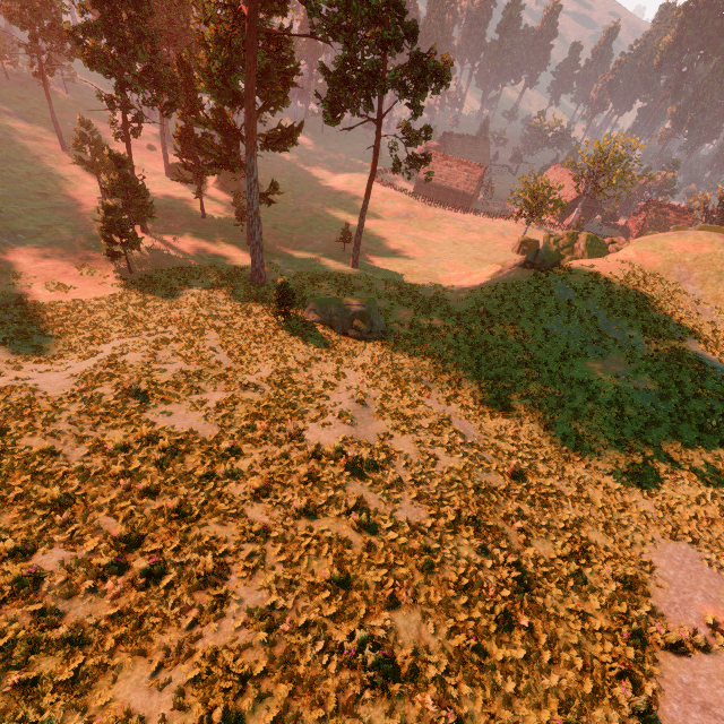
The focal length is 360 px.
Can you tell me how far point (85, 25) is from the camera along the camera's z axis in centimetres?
2800

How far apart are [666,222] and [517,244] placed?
39.3 meters

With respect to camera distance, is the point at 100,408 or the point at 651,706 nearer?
the point at 651,706

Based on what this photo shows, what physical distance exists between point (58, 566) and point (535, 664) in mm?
10569

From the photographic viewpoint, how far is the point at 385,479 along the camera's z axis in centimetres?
1250

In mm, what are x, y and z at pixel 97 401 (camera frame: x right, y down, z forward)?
(-9868, 1458, 13523)

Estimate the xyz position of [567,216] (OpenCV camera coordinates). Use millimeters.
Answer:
(42326, -29967, 74625)

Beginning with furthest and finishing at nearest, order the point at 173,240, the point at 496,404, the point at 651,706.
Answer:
the point at 173,240
the point at 496,404
the point at 651,706

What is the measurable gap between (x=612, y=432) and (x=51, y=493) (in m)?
22.9

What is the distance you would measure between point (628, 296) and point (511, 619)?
26.5 m

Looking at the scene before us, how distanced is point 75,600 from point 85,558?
37.6 inches

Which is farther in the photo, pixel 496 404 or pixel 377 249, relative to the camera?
pixel 377 249

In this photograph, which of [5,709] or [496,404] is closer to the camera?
[5,709]

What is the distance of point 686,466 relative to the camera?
53.5 feet

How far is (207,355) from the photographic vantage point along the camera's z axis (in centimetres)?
1930

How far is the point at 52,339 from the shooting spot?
70.4ft

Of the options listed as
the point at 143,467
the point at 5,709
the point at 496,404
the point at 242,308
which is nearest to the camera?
the point at 5,709

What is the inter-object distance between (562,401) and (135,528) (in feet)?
69.1

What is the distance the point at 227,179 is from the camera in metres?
57.9

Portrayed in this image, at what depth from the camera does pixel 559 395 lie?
2119 cm

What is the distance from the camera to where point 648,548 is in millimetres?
12734

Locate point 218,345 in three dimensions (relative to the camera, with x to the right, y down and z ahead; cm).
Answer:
(-856, -98, 2166)

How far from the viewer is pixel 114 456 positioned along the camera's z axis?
443 inches
